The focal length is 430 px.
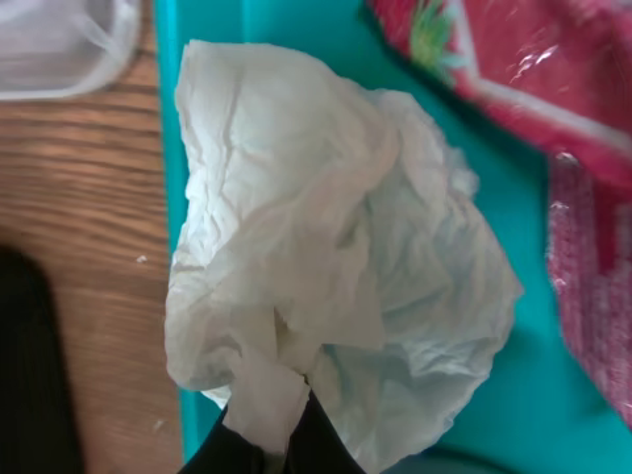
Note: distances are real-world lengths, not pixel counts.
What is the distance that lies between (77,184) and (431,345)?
11.5 centimetres

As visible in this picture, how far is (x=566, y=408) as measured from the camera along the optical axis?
0.391ft

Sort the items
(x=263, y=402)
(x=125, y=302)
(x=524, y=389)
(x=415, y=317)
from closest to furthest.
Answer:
(x=263, y=402), (x=415, y=317), (x=524, y=389), (x=125, y=302)

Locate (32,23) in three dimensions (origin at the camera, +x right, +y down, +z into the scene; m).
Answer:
(-0.080, -0.060, 0.112)

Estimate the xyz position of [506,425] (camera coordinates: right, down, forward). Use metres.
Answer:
(0.053, 0.053, 0.124)

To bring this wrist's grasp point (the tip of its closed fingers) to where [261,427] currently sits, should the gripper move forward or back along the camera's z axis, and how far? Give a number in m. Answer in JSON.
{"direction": "back", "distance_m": 0.030}

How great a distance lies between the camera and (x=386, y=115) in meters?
0.083

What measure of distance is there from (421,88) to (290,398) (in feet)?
0.248

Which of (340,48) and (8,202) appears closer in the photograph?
(340,48)

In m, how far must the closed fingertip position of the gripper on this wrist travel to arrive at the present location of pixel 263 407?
0.028

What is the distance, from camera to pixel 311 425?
0.067 meters

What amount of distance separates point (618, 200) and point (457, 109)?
0.038m

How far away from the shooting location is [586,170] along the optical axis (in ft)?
0.270

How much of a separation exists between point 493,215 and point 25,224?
147mm

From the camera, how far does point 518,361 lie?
11.8 cm

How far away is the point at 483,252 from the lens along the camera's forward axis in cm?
9.3

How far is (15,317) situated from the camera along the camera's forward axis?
0.127m

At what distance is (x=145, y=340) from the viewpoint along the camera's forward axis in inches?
5.74

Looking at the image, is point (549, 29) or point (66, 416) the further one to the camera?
point (66, 416)

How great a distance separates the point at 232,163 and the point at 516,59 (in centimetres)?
5.6

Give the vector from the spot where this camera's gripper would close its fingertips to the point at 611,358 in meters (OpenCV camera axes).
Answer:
(0.074, -0.007, 0.004)

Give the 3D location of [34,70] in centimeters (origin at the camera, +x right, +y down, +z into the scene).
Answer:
(-8.1, -4.8, 11.5)

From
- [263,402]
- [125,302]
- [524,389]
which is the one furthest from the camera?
[125,302]

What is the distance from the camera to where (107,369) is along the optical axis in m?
0.153

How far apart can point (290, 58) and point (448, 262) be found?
52mm

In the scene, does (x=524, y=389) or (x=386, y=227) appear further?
(x=524, y=389)

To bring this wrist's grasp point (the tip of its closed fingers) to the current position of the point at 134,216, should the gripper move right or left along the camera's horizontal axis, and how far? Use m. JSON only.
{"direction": "left", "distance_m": 0.047}
